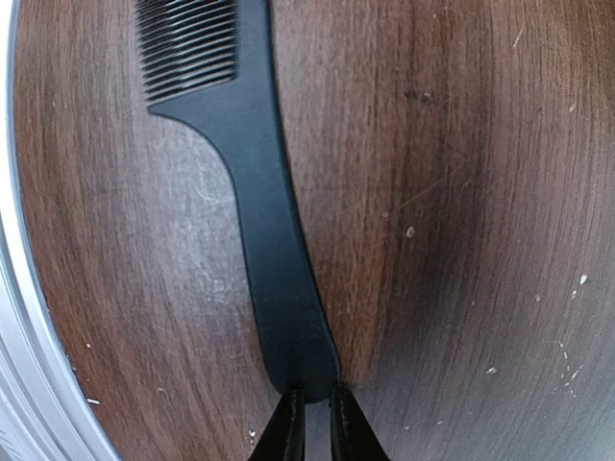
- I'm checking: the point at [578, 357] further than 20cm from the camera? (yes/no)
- No.
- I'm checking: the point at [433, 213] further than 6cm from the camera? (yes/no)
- Yes.
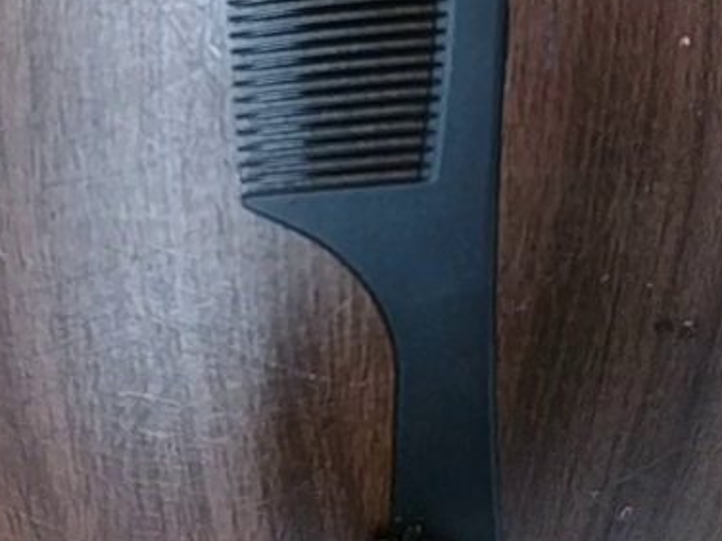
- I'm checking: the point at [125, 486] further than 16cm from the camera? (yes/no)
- No.
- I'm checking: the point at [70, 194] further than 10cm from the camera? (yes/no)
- No.
